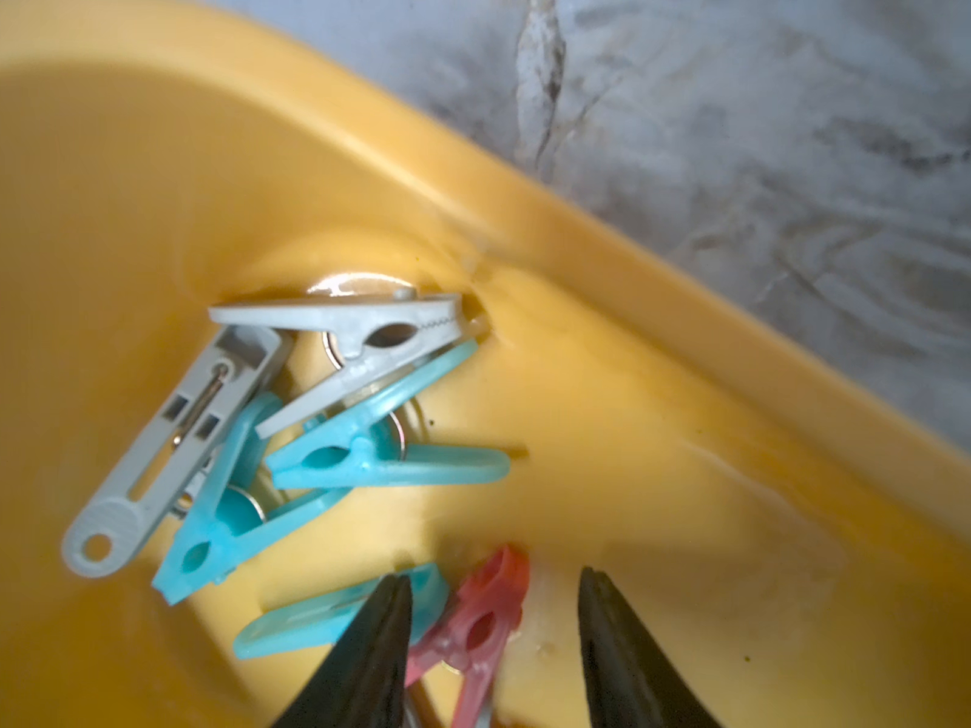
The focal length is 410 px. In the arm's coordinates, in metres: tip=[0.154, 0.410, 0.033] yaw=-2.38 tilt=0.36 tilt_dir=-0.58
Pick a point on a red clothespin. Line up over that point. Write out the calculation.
Red clothespin: at (479, 620)
Spot straight below the gripper: (502, 583)
Gap right in the picture ≈ -0.006 m
Gap up in the picture ≈ -0.009 m
Picture right, in the arm's axes = (cos(yaw), sin(yaw)) = (cos(-2.38), sin(-2.38)) = (-0.724, -0.690)
Picture up, in the arm's axes = (-sin(yaw), cos(yaw)) = (0.690, -0.724)
Move = gap right * picture right + gap up * picture up = -0.006 * (-0.724, -0.690) + (-0.009) * (0.690, -0.724) = (-0.002, 0.011) m
New position = tip + move = (0.154, 0.410) + (-0.002, 0.011) = (0.152, 0.421) m
Distance to move = sqrt((-0.002)^2 + 0.011^2) = 0.011 m
Lined up already (within 0.02 m)? 0.011 < 0.02, so yes
